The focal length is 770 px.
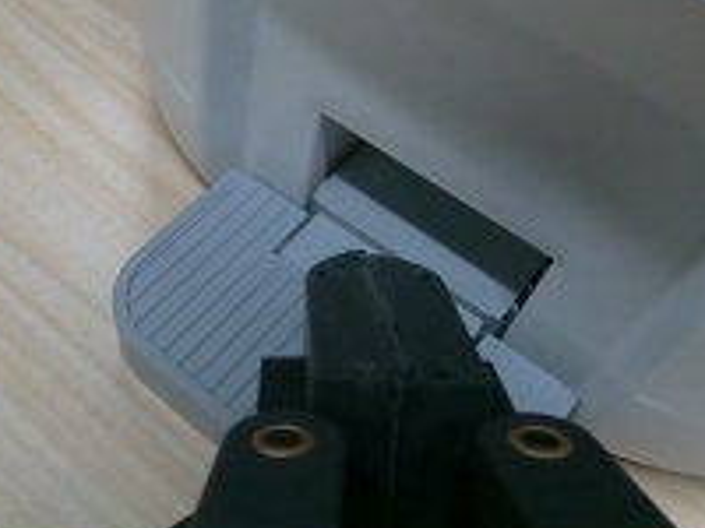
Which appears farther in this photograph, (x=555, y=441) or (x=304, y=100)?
(x=304, y=100)

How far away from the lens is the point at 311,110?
11.3 cm

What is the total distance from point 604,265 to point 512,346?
26mm

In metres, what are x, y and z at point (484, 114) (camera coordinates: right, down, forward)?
(0.016, -0.018, 0.095)

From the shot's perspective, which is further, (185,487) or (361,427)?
(185,487)

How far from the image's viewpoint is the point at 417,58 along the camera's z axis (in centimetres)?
9.4

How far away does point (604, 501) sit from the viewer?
63 mm

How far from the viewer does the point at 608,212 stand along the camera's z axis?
0.311ft

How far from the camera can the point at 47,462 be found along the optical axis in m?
0.11

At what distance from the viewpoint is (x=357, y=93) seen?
10.5cm

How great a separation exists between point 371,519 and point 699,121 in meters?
0.05

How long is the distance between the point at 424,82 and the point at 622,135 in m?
0.03

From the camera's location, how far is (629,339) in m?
0.11

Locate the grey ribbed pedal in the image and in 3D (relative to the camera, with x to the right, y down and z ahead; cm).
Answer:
[213, 300], at (-2.2, 0.6, 11.7)

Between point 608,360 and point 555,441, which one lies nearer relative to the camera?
point 555,441

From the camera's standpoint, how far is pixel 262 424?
0.237 feet

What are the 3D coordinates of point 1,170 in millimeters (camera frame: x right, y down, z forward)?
(-66, -18, 140)
